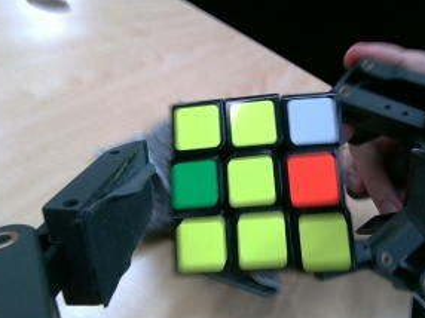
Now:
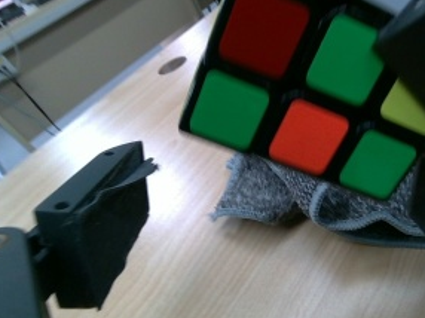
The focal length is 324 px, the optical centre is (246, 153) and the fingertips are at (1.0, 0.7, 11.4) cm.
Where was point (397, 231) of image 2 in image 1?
[251, 278]
